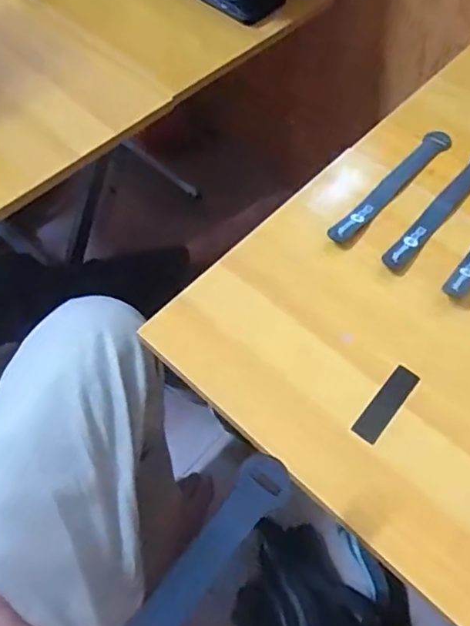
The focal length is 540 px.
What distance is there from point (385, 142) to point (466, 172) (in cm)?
8.8

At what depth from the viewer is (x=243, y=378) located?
0.435 meters

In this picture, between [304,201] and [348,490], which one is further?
[304,201]

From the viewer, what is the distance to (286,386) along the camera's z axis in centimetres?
43.5

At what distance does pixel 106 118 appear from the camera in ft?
2.285

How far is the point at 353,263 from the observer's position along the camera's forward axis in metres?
0.497

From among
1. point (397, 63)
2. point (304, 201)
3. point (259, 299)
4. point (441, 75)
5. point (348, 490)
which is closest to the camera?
point (348, 490)

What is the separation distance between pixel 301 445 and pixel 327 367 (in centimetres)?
6.7

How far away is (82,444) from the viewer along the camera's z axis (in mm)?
462

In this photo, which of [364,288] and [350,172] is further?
[350,172]

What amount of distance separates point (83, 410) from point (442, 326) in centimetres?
31.2

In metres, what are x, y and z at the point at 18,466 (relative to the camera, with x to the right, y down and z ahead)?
(-0.172, 0.122, 0.442)

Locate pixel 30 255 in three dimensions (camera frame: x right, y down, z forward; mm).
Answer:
(-344, -98, 912)

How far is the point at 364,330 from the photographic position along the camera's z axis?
0.460m

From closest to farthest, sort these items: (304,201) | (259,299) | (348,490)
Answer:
(348,490), (259,299), (304,201)

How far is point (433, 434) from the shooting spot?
414mm

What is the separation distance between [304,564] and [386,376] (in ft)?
1.595

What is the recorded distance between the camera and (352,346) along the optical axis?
45.2cm

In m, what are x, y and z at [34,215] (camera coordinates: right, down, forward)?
(-0.327, -0.160, 0.878)

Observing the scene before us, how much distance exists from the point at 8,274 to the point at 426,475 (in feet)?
2.413

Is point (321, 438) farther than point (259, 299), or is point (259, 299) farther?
point (259, 299)

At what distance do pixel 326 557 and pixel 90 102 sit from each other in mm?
718

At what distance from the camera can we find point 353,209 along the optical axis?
0.520m
